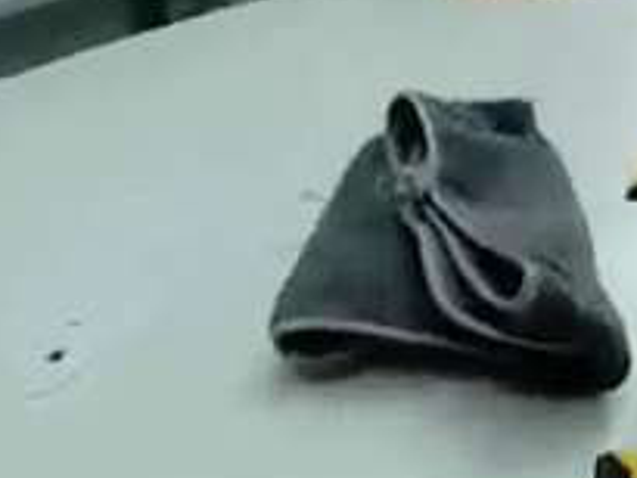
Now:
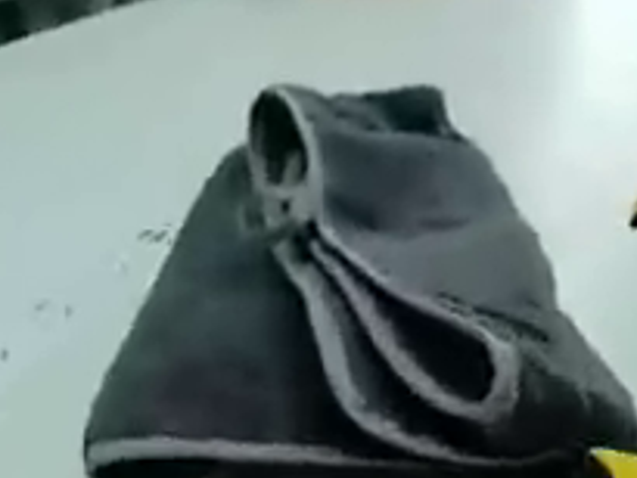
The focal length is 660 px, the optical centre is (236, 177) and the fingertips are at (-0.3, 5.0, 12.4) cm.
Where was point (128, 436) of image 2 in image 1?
[303, 316]
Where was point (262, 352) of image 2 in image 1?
[389, 275]
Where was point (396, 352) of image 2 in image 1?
[476, 276]
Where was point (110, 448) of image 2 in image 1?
[291, 323]
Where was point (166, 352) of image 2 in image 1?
[325, 269]
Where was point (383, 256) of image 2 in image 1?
[475, 220]
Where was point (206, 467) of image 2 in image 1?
[353, 340]
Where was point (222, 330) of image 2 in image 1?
[363, 259]
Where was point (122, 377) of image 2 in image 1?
[297, 282]
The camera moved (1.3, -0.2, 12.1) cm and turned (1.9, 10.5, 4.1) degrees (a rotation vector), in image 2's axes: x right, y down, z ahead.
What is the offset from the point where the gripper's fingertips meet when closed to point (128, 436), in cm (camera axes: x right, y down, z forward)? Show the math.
In image 1: (303, 316)
Lens distortion: too large to triangulate
Depth ≈ 18.7 cm
Right of the camera ≈ -3.3 cm
Down from the camera ≈ 7.8 cm
Offset = (right, down, depth) - fingertips = (-3.3, 7.8, 18.7) - (-0.3, 5.0, 12.4) = (-3.0, 2.8, 6.3) cm
Is that point where the fingertips would close? no
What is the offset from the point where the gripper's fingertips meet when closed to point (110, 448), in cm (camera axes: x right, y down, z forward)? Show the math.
In image 1: (291, 323)
Lens distortion: too large to triangulate
Depth ≈ 18.4 cm
Right of the camera ≈ -3.8 cm
Down from the camera ≈ 8.2 cm
Offset = (right, down, depth) - fingertips = (-3.8, 8.2, 18.4) - (-0.3, 5.0, 12.4) = (-3.5, 3.2, 6.0) cm
Is that point where the fingertips would close? no
